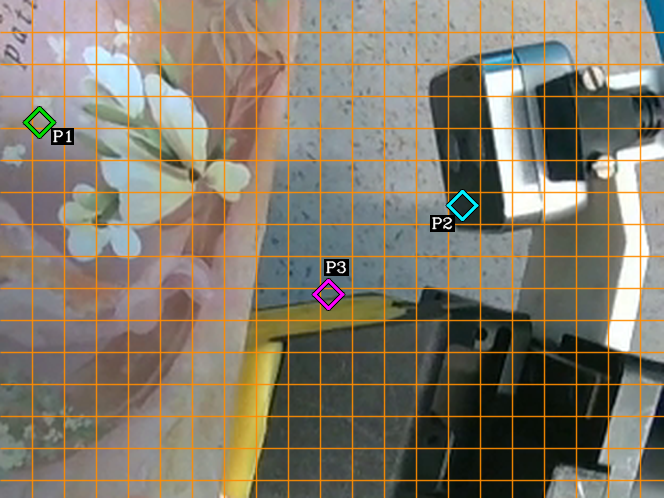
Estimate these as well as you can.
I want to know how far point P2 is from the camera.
The camera is 0.217 metres from point P2.
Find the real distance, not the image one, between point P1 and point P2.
approx 0.130 metres
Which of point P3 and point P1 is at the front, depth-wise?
Point P1.
